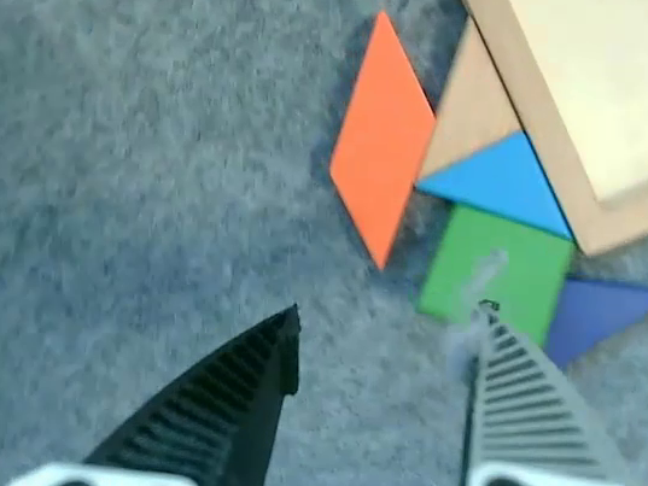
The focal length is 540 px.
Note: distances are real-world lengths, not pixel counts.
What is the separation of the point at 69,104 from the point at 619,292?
7.39 inches

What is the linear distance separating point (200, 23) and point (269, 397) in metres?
0.12

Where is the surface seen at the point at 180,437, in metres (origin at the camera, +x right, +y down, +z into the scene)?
(-0.023, 0.032, 0.089)

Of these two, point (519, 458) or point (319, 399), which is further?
point (319, 399)

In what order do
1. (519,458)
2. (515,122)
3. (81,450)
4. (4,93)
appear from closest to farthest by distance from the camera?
(519,458) < (515,122) < (4,93) < (81,450)

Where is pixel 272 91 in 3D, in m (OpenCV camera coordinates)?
(-0.017, -0.049, 0.175)

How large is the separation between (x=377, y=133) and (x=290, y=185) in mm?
34

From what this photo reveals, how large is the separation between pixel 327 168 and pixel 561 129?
0.07m

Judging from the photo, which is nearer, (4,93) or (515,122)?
(515,122)

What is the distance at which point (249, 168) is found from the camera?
18.3 centimetres

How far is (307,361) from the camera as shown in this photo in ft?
0.64

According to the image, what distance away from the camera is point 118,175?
19.1 centimetres

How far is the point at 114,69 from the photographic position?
18.3cm

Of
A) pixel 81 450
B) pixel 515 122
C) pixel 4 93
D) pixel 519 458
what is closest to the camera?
pixel 519 458

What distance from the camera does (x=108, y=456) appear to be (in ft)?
0.27

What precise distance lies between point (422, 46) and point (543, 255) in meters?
0.07

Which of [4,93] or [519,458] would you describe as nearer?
[519,458]

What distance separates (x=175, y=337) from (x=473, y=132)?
12.7 cm

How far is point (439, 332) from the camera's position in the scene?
7.22 inches

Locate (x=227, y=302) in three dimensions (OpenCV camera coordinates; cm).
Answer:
(-3.5, 2.1, 19.5)

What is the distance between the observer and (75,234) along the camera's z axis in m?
0.20

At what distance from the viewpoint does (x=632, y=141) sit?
0.518 ft

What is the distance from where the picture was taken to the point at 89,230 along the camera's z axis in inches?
7.78
